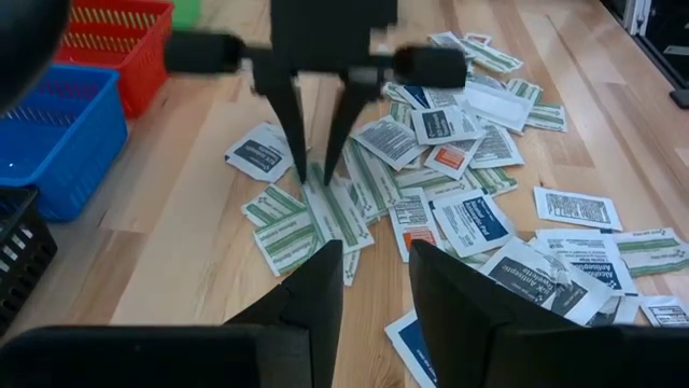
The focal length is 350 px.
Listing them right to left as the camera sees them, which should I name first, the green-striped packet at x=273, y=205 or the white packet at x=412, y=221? the white packet
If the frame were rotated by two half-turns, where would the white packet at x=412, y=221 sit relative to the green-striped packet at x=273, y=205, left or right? right
